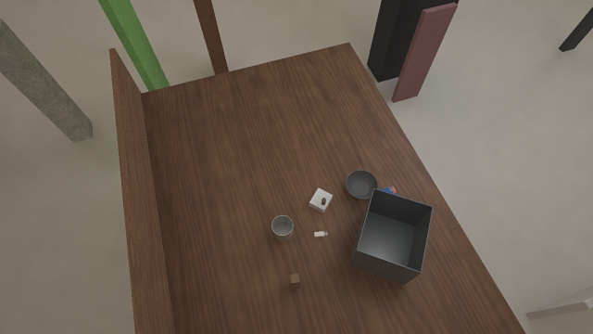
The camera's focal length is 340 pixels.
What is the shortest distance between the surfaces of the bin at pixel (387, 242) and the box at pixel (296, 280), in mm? Roughly 167 mm
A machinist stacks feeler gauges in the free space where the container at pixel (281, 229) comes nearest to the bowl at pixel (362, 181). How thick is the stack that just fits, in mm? Roughly 231 mm
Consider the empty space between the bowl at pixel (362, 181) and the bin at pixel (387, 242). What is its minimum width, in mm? Roughly 24 mm
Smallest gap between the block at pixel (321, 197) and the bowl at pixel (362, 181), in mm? Roughly 54 mm
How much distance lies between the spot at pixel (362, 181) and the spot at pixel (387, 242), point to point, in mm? Roughly 235 mm
